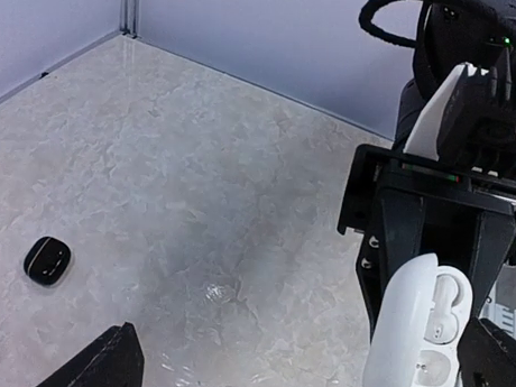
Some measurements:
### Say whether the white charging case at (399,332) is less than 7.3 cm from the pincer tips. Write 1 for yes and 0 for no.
1

